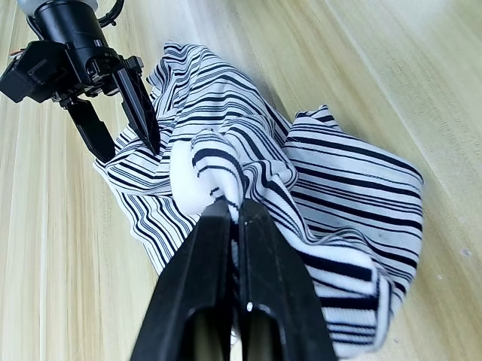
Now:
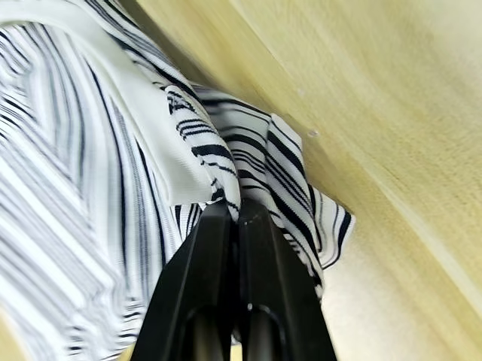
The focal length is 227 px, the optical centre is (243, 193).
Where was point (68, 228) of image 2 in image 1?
hidden
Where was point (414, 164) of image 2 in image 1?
out of view
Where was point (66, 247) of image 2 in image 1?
hidden
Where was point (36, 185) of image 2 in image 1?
hidden
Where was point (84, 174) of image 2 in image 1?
hidden
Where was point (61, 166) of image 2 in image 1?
hidden
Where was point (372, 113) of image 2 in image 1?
out of view
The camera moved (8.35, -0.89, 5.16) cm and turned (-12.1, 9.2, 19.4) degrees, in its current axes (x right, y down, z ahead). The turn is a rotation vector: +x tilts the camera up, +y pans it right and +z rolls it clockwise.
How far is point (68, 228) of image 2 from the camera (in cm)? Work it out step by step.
Match in image 1: hidden, so can't triangulate
Depth ≈ 16.2 cm
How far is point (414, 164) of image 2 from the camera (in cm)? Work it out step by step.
Match in image 1: out of view, so can't triangulate
Depth ≈ 10.7 cm
